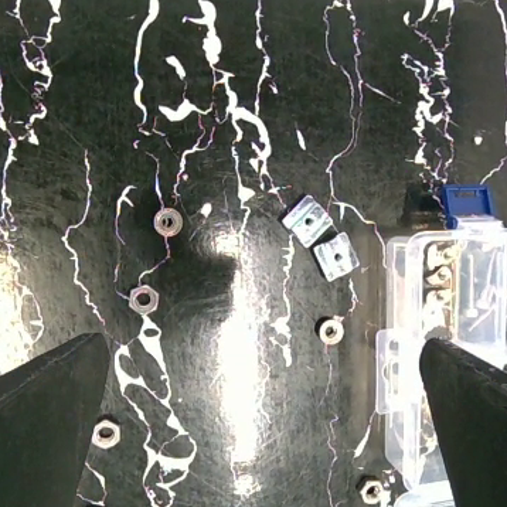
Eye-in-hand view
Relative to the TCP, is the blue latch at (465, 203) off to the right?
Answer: yep
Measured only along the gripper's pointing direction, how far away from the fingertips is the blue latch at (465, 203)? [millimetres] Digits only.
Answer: 134
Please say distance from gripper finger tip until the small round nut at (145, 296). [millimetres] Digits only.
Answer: 133
